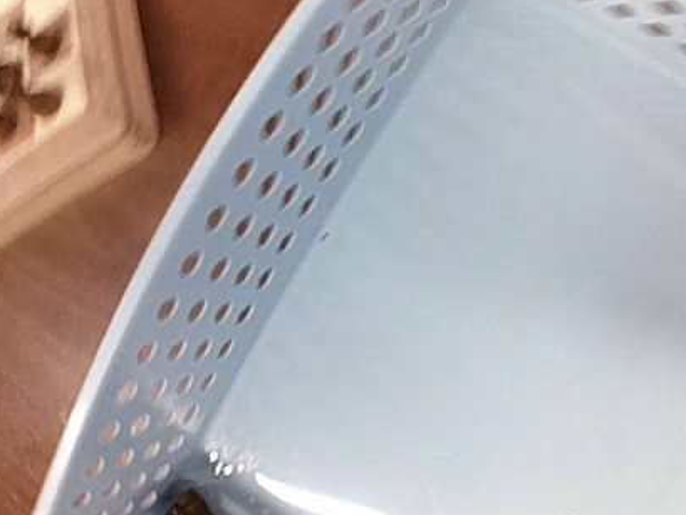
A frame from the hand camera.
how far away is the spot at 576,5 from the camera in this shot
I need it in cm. ~19.6 cm
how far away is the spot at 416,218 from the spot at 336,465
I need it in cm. ~10.0 cm
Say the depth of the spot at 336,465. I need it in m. ~0.212 m
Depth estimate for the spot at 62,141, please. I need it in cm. ~24.0 cm
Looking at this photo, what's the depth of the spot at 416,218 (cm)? ~21.2 cm
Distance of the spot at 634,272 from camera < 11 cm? nope
